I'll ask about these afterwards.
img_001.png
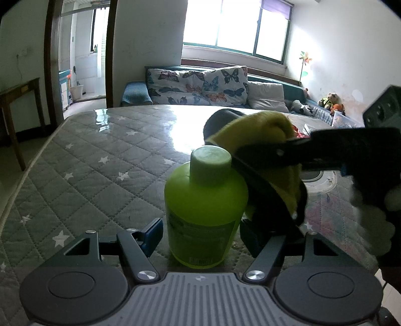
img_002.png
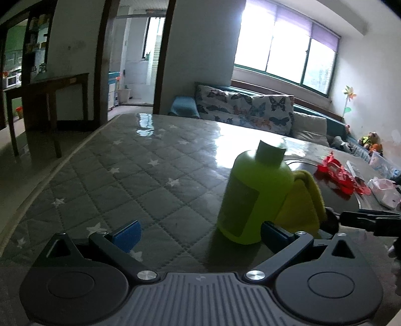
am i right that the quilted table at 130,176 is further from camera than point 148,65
No

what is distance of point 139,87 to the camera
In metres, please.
3.5

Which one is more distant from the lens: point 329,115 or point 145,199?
point 329,115

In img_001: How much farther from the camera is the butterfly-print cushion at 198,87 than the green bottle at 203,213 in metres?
1.6

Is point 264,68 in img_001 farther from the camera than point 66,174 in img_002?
Yes

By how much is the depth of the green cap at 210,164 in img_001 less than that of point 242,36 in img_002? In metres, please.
2.0

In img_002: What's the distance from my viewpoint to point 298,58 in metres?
2.2

